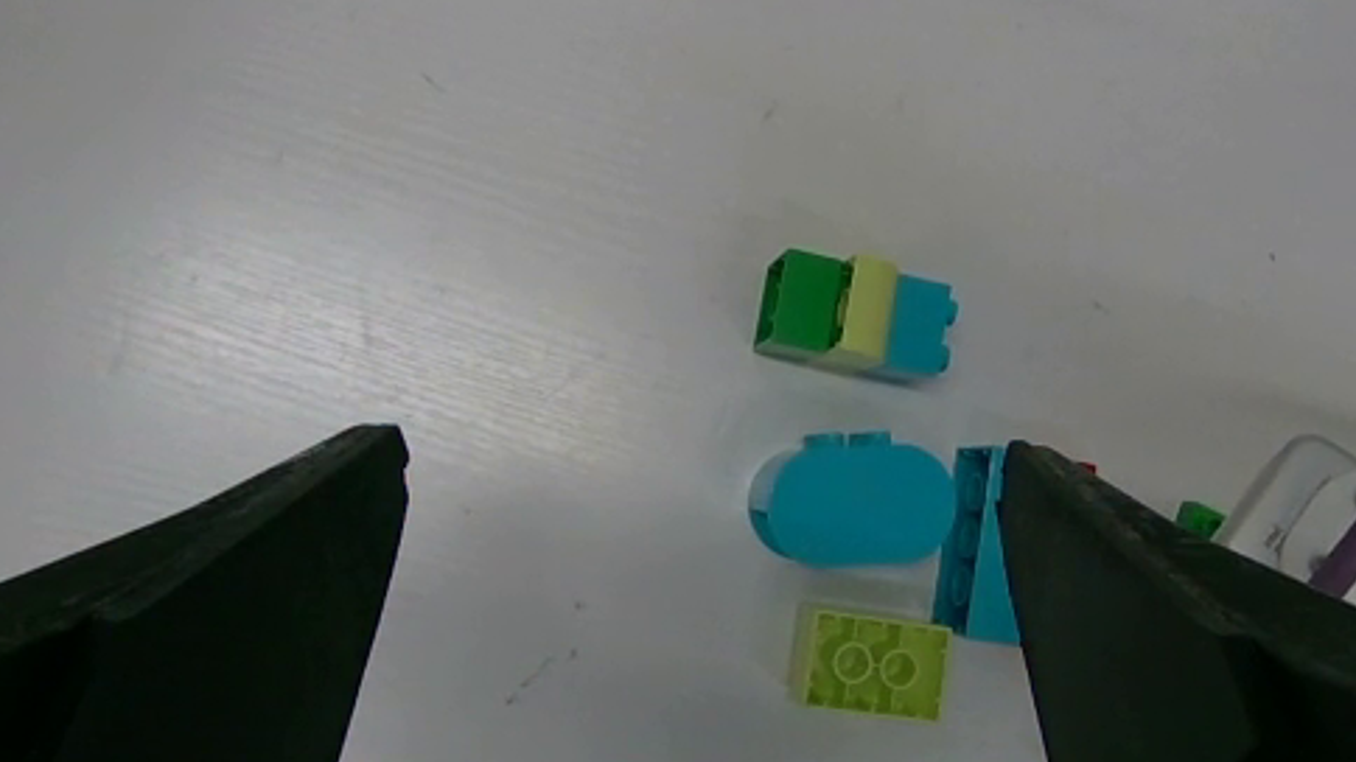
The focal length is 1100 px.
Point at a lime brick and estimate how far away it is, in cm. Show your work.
Location: (872, 662)
Edge pixels: (794, 653), (944, 674)
Apparent size = sqrt((944 - 794)**2 + (674 - 653)**2) = 151 px
Physical size ~ 5.1 cm
Depth = focal length * physical size / apparent size = 1100 * 5.1 / 151 = 37.2 cm
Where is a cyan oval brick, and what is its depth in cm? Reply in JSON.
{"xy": [853, 500], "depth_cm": 35.1}
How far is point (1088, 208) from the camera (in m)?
0.41
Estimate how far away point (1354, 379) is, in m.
0.43
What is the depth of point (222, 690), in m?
0.10
